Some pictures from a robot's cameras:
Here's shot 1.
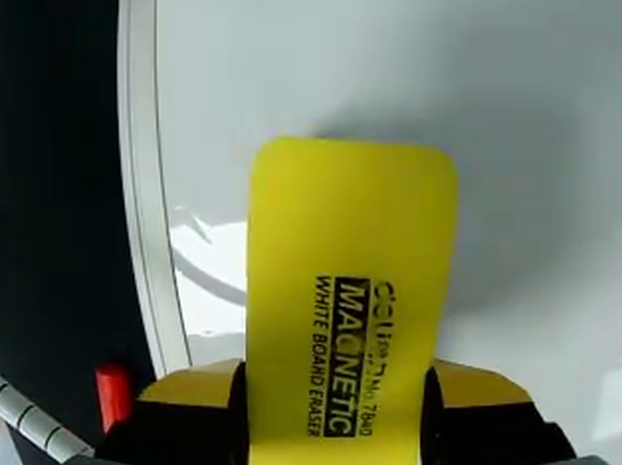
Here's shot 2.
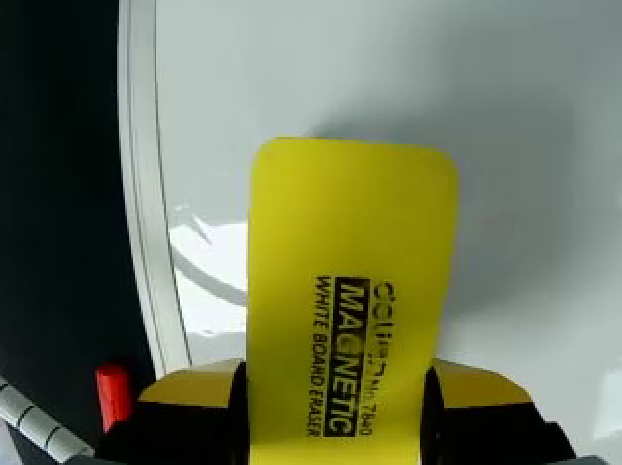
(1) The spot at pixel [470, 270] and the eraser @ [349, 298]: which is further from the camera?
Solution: the spot at pixel [470, 270]
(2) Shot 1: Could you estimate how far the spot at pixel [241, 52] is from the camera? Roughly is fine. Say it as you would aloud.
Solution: fourteen centimetres
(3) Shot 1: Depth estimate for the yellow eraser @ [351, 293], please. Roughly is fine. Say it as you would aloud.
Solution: nine centimetres
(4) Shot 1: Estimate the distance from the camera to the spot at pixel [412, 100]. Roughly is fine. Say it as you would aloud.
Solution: fourteen centimetres
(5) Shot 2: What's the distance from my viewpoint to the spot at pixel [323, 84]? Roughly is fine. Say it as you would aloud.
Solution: fourteen centimetres
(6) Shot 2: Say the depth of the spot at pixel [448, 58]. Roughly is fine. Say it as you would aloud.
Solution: fourteen centimetres
